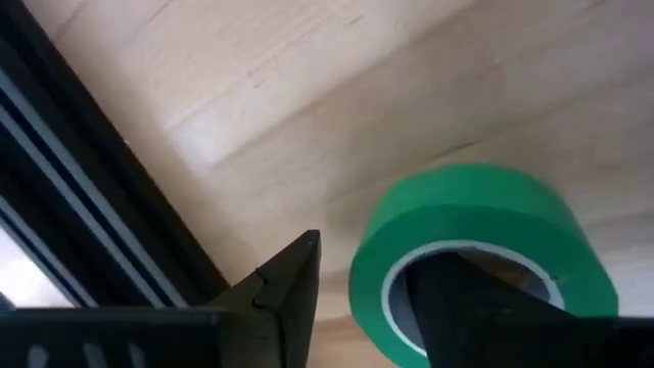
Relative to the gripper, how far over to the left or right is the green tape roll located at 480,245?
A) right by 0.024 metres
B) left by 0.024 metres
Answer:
A
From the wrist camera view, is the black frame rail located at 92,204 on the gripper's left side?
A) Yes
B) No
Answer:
A
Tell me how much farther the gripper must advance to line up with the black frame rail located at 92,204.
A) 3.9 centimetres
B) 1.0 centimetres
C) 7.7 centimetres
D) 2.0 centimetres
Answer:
D
